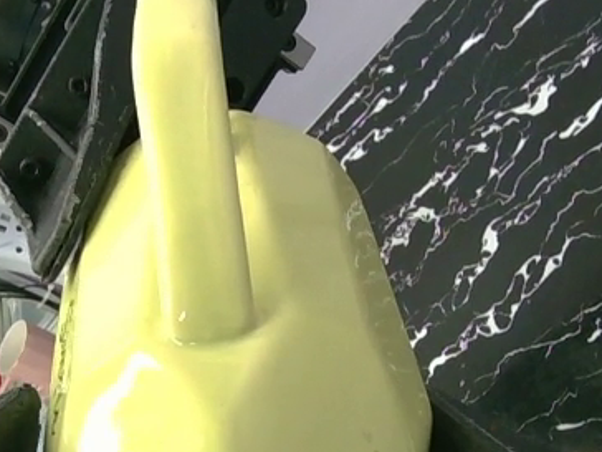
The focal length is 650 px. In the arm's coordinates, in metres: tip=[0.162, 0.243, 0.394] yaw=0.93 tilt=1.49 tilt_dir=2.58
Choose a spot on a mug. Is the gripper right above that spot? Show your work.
Mug: at (235, 449)
Where the gripper would land: (222, 396)
Error right in the picture ≈ 0.035 m
Error up in the picture ≈ -0.032 m
Picture right, in the arm's axes = (cos(yaw), sin(yaw)) = (cos(0.93), sin(0.93)) = (0.598, 0.802)
Picture up, in the arm's axes = (-sin(yaw), cos(yaw)) = (-0.802, 0.598)
Move = error right * picture right + error up * picture up = 0.035 * (0.598, 0.802) + (-0.032) * (-0.802, 0.598) = (0.047, 0.009) m
New position = tip + move = (0.162, 0.243) + (0.047, 0.009) = (0.209, 0.252) m
Length of the move = sqrt(0.047^2 + 0.009^2) = 0.048 m
Lined up (within 0.02 m)? 0.048 >= 0.02, so no
